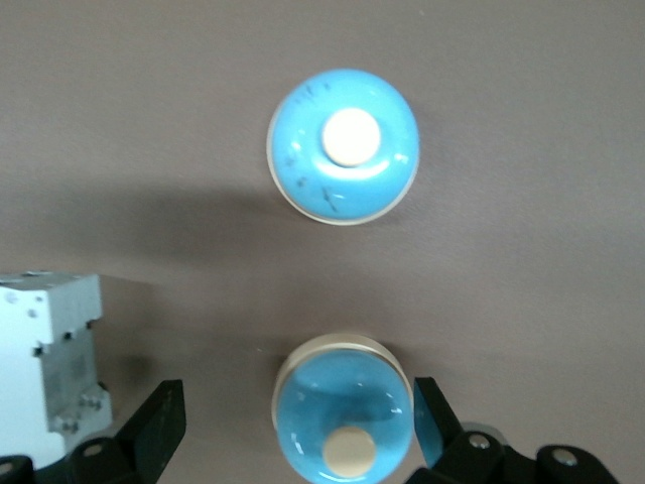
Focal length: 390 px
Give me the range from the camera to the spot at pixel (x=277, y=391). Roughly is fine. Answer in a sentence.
The distance from the camera to the spot at pixel (x=277, y=391) comes out to 17cm.

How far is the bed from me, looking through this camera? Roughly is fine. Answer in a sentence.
I can't answer that: there isn't a bed in the photo.

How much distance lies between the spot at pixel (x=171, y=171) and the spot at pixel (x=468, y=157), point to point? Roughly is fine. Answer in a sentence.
Between the spot at pixel (x=171, y=171) and the spot at pixel (x=468, y=157), the distance is 13cm.

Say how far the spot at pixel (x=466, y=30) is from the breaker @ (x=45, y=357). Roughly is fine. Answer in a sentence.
The direct distance between the spot at pixel (x=466, y=30) and the breaker @ (x=45, y=357) works out to 22cm.

